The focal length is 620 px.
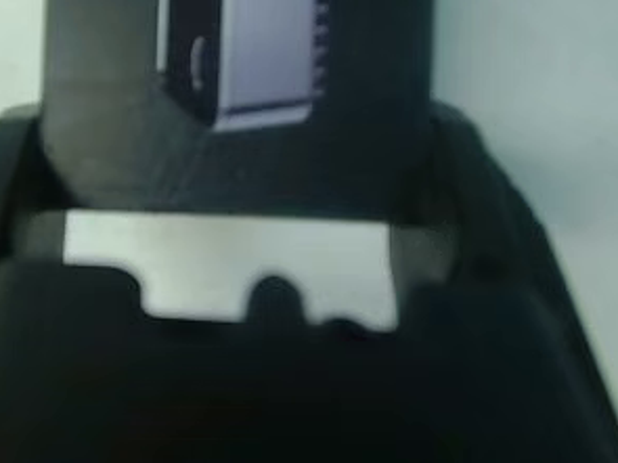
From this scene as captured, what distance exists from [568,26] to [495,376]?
0.106 m

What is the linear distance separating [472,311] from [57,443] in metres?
0.038

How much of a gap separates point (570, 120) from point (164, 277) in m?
0.099

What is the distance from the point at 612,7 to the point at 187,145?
100 mm

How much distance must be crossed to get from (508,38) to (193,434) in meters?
0.118

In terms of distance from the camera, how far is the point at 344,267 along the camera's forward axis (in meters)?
0.151

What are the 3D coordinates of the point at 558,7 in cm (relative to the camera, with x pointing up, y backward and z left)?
(4.8, -13.6, -5.3)

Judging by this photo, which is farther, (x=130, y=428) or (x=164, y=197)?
(x=164, y=197)

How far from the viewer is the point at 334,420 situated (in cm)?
5.0

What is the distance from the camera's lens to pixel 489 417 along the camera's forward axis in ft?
0.173

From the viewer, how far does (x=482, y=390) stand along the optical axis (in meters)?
0.055

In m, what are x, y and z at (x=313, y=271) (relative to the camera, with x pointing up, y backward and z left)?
(-0.009, -0.151, -0.001)

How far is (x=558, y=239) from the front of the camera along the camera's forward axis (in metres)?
0.150

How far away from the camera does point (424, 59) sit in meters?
0.091

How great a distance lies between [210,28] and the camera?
89mm

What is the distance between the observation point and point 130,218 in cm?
14.6

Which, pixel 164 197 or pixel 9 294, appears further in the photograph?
pixel 164 197

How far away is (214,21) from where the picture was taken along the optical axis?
0.291 ft

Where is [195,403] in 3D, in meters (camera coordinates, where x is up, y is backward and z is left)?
(-0.013, -0.049, 0.009)

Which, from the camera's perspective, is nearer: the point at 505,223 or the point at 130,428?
the point at 130,428

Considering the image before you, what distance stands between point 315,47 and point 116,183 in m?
0.036
